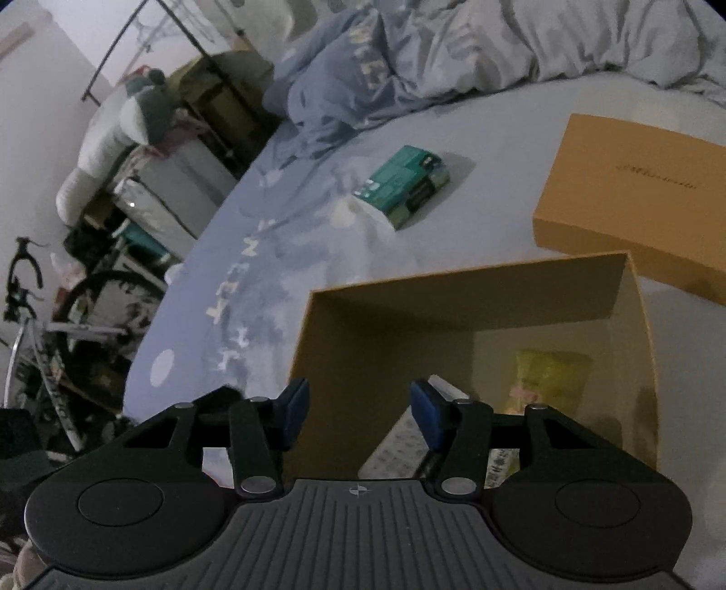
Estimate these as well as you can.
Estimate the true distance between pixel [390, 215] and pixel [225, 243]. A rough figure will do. 46 cm.
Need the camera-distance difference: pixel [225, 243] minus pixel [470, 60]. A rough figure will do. 23 cm.
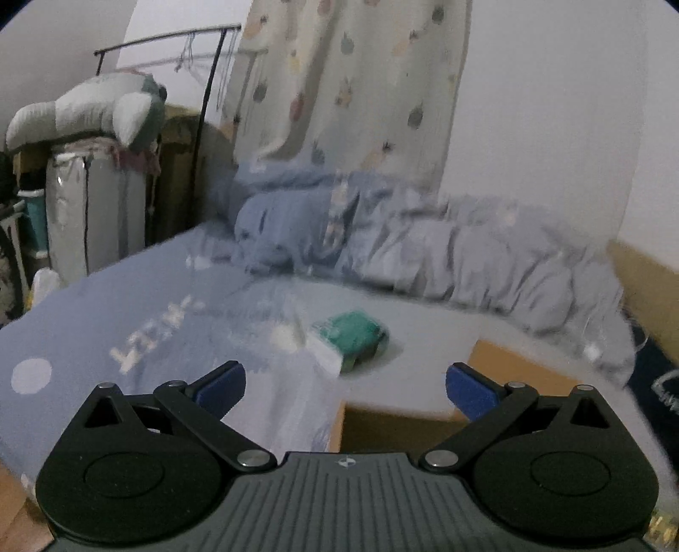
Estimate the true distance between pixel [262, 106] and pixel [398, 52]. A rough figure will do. 63 cm.
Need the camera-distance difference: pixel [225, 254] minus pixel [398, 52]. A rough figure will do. -21 cm.
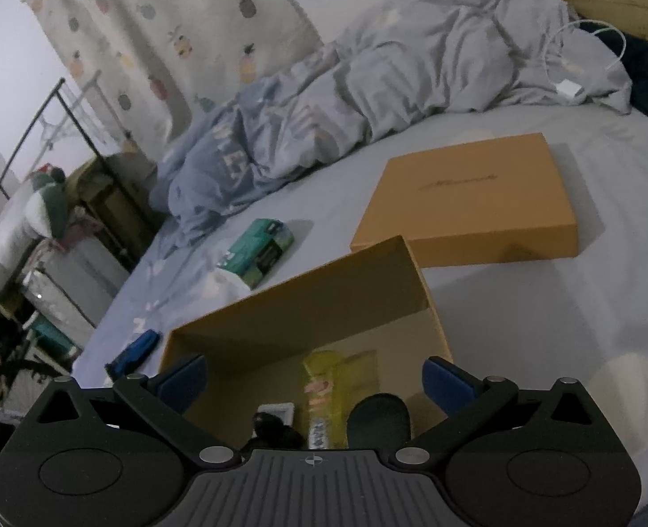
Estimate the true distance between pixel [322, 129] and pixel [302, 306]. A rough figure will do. 55 cm.
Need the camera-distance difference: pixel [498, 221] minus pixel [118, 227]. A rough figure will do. -95 cm.
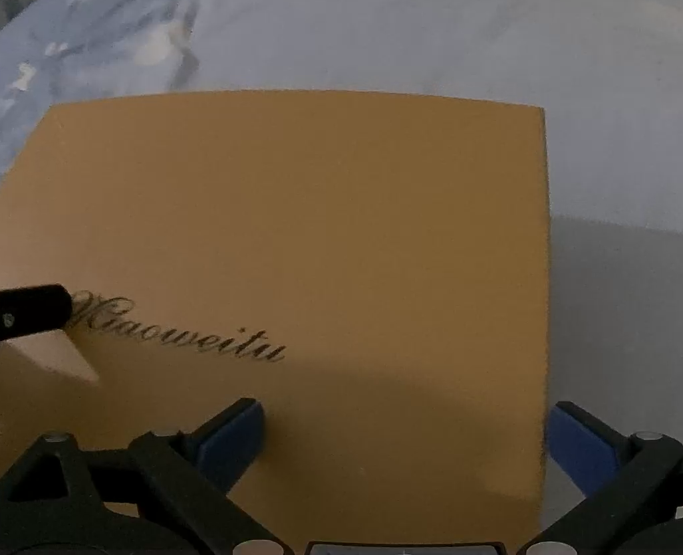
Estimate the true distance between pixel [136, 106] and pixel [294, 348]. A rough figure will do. 15 cm.
